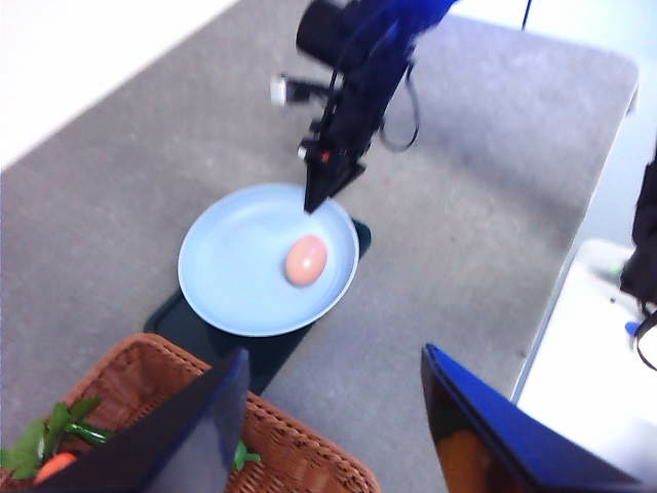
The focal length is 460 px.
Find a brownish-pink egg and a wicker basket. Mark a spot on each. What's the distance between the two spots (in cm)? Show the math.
Brownish-pink egg: pixel (306, 260), depth ≈ 55.0 cm
Wicker basket: pixel (299, 452), depth ≈ 41.0 cm
Gap in the image plane ≈ 16.4 cm
Depth gap = 55.0 - 41.0 = 14.0 cm
Total distance = √(gap in the image plane² + depth gap²) = √(16.4² + 14.0²) = 21.6 cm
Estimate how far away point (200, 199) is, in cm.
67.1
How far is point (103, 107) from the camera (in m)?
0.819
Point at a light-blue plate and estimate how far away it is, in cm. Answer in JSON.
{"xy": [231, 267], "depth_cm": 58.7}
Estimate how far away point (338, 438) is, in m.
0.460
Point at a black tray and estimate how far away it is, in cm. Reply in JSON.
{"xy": [169, 313], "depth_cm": 55.5}
